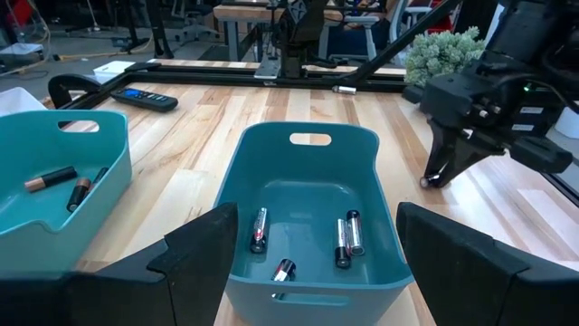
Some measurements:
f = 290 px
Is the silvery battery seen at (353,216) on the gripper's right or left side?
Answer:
right
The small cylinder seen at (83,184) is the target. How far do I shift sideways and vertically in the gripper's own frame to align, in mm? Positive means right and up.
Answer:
-248, -77
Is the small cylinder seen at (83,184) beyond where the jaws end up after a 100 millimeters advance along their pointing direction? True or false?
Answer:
true
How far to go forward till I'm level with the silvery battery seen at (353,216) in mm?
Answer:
169
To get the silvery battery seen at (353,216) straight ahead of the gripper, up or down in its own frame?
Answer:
down
